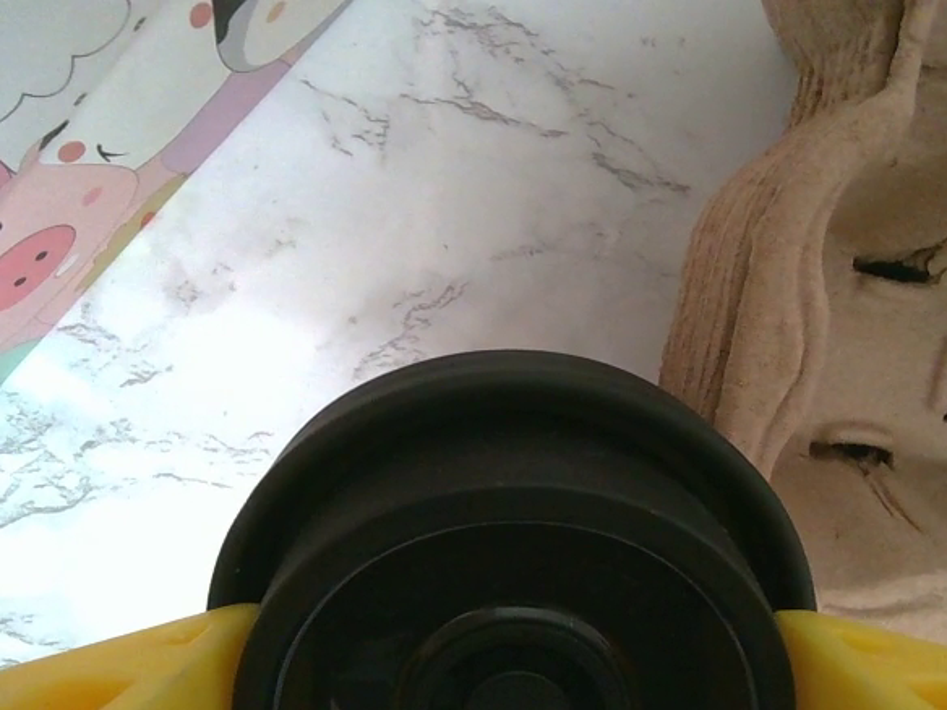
### Would the takeout coffee near column 516, row 537 need a longer hook than the brown pulp cup carrier near column 876, row 325 to pull it in to the camera?
(a) yes (b) no
b

### Sliding the takeout coffee near column 516, row 537 away from the brown pulp cup carrier near column 876, row 325? Push it left or right, as the camera sees it?
(a) right (b) left
b

### Which fits the blank to make this true, farther from or closer to: 'the takeout coffee near column 516, row 537 is ___ the camera than the brown pulp cup carrier near column 876, row 325'?
(a) closer to (b) farther from
a

### Which way, left or right in the camera's view, would the takeout coffee near column 516, row 537 move if kicked on the side turned toward the brown pulp cup carrier near column 876, row 325?
(a) right (b) left
b

